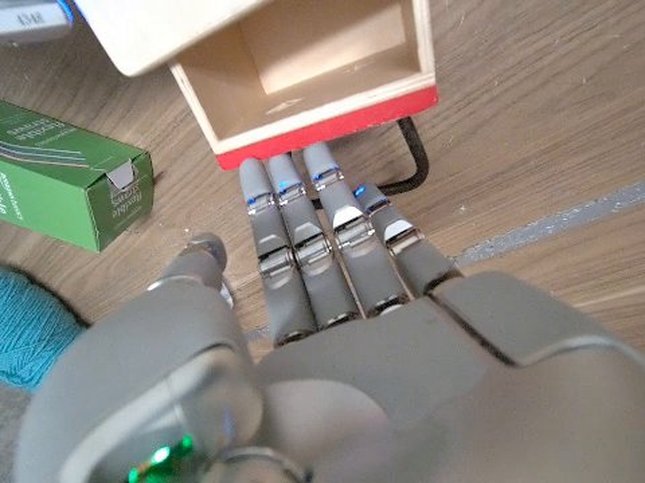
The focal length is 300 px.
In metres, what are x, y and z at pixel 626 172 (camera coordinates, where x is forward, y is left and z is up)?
(0.227, -0.224, 0.047)

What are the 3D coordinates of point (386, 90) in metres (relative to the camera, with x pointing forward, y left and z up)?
(0.148, -0.031, 0.068)

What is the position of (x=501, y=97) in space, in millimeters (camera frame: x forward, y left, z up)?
(213, -124, 92)

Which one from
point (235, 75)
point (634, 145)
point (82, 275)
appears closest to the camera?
point (235, 75)

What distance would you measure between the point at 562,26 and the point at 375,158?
13.2 cm

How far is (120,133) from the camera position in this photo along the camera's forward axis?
0.905ft

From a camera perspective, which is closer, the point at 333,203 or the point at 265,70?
the point at 333,203

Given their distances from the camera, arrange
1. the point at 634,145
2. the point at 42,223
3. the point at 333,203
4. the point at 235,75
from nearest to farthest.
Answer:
the point at 333,203
the point at 235,75
the point at 634,145
the point at 42,223

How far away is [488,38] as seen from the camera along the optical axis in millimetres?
197

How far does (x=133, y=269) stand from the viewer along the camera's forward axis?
0.38 m

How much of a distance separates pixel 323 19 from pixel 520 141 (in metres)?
0.16

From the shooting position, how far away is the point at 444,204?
26.2 cm

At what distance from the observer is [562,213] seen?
0.25 metres

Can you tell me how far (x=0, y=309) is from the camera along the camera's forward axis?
36.7cm

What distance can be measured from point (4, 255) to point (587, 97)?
2.151ft

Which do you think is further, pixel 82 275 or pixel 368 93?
pixel 82 275

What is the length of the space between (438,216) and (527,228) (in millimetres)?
74

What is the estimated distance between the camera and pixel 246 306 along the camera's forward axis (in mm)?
378

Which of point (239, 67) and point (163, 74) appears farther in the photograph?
point (163, 74)

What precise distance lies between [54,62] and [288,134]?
244 millimetres

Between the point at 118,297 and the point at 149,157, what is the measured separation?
23.1 centimetres

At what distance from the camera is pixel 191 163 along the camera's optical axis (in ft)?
0.92

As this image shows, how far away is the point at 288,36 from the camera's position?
0.21 m
